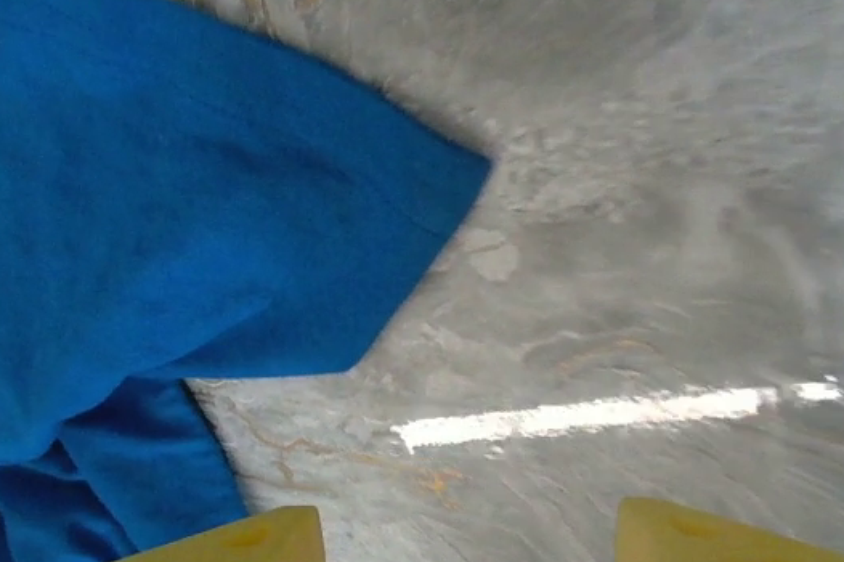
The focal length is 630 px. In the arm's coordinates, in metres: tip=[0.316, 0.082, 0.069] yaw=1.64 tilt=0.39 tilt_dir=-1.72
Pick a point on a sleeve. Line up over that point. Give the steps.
Sleeve: at (156, 214)
Spot straight below the gripper: (561, 363)
Error right in the picture ≈ -0.106 m
Error up in the picture ≈ 0.029 m
Picture right, in the arm's axes = (cos(yaw), sin(yaw)) = (cos(1.64), sin(1.64)) = (-0.069, 0.998)
Picture up, in the arm's axes = (-sin(yaw), cos(yaw)) = (-0.998, -0.069)
Move = error right * picture right + error up * picture up = -0.106 * (-0.069, 0.998) + 0.029 * (-0.998, -0.069) = (-0.022, -0.108) m
Target = tip + move = (0.316, 0.082) + (-0.022, -0.108) = (0.294, -0.026) m
Distance to move = sqrt((-0.022)^2 + (-0.108)^2) = 0.110 m
Lined up to begin with (within 0.02 m)? 0.110 >= 0.02, so no
